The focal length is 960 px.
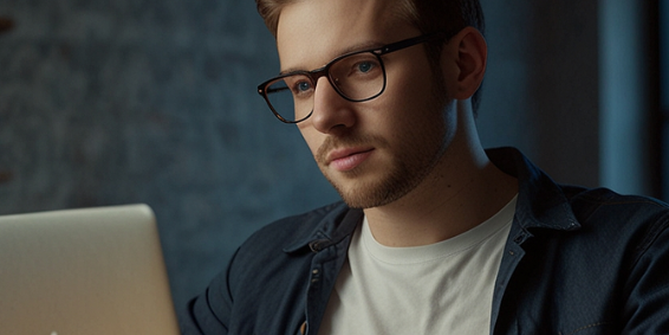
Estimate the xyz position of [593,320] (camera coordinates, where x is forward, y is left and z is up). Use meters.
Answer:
(1.23, -0.33, -0.19)

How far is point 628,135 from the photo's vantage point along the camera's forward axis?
4.00m

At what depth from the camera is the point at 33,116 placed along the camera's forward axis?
2.86 m

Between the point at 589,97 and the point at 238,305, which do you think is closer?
the point at 238,305

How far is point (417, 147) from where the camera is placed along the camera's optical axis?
4.45 feet

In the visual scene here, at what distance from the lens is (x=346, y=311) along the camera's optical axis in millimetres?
1423

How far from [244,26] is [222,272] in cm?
182

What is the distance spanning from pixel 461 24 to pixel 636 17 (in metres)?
2.84

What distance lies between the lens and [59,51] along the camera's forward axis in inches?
115

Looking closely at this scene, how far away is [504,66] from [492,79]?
0.36ft

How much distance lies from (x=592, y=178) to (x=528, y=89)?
0.47 m

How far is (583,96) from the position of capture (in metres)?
4.01

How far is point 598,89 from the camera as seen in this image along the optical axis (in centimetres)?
395

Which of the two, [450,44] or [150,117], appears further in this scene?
[150,117]

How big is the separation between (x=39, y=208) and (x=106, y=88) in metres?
0.44

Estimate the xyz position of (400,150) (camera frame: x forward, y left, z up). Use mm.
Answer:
(1340, -90, 23)

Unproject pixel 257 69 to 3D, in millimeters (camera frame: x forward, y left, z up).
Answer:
(3337, 269, 339)

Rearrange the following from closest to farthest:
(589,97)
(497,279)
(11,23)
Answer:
1. (497,279)
2. (11,23)
3. (589,97)

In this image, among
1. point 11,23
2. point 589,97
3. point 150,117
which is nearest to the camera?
point 11,23

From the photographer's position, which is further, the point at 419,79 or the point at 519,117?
the point at 519,117

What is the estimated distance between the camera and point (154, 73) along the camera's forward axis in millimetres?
3112

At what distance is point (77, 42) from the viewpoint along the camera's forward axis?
9.70 ft

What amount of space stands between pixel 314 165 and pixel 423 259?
6.66 feet
